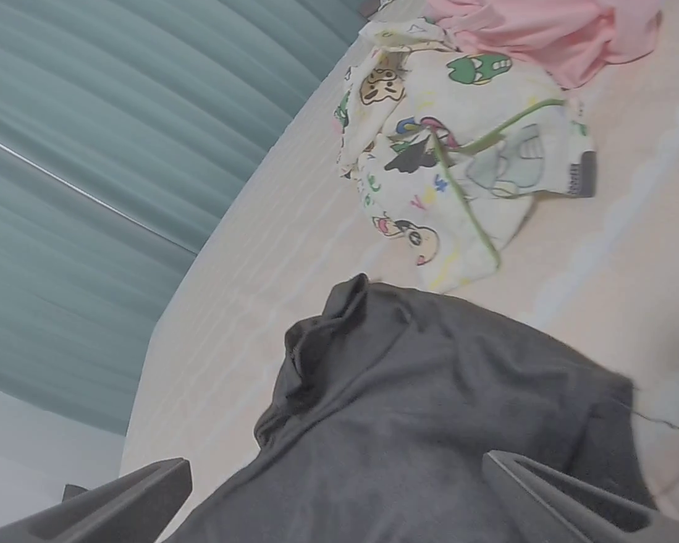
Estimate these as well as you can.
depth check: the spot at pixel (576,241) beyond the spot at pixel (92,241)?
no
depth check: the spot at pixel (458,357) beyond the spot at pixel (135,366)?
no
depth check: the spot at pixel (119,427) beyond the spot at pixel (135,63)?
yes
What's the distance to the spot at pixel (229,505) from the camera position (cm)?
25.0 cm
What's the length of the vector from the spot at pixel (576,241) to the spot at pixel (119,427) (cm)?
280.4 cm
